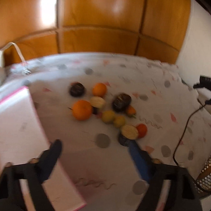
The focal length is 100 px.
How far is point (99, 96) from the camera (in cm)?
24.2
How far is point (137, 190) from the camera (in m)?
0.121
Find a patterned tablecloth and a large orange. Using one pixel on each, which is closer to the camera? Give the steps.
Patterned tablecloth: at (128, 78), depth ≈ 33.5 cm
Large orange: at (82, 110), depth ≈ 18.7 cm
Depths: 18.7 < 33.5
Closer to the camera: large orange
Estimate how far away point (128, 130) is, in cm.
17.1
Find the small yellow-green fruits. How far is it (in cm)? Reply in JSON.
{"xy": [108, 117], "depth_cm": 19.9}
